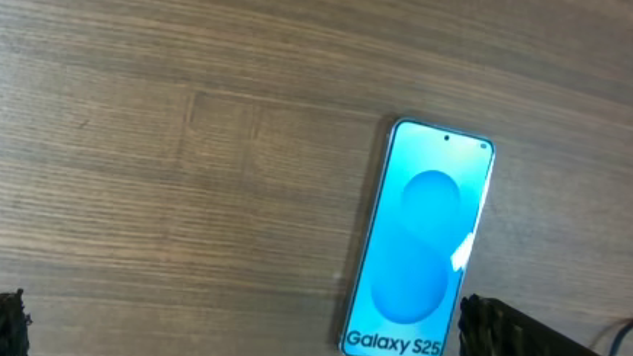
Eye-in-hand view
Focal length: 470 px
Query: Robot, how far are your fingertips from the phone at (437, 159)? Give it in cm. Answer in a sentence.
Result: The gap from the gripper tips to the phone is around 21.7 cm.
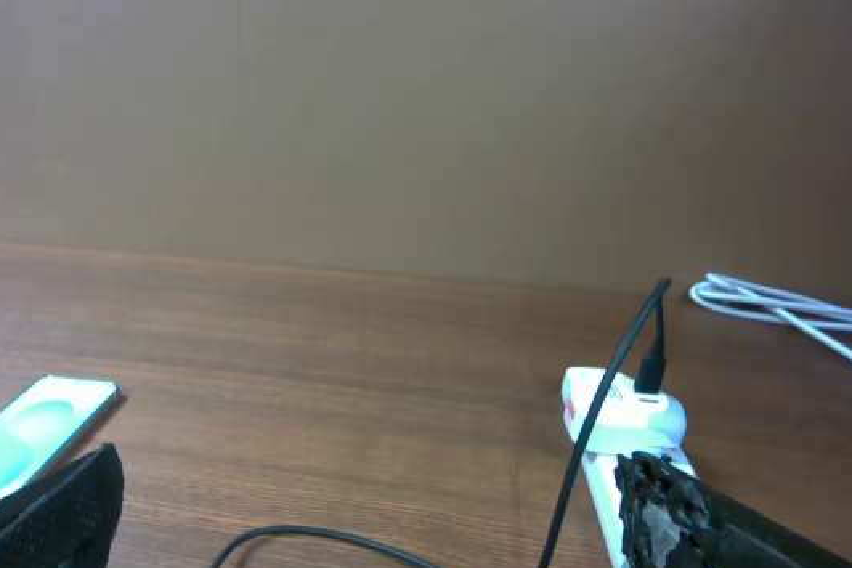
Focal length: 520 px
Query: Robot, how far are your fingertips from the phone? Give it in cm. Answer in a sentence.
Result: The gap from the gripper tips to the phone is around 34.6 cm.
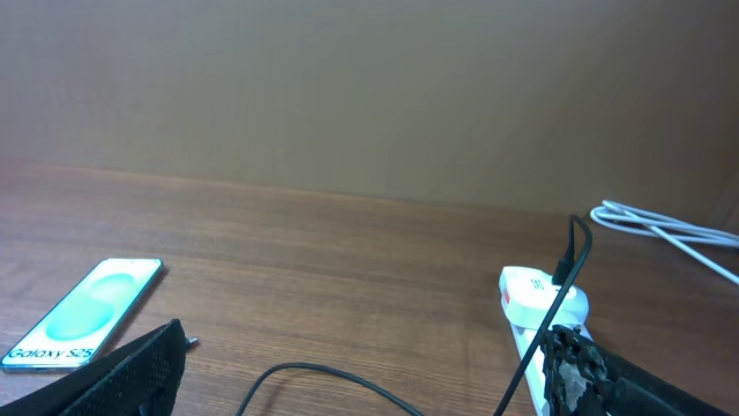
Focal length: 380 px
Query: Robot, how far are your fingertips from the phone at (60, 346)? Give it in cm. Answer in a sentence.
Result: The gap from the gripper tips to the phone is around 33.6 cm.
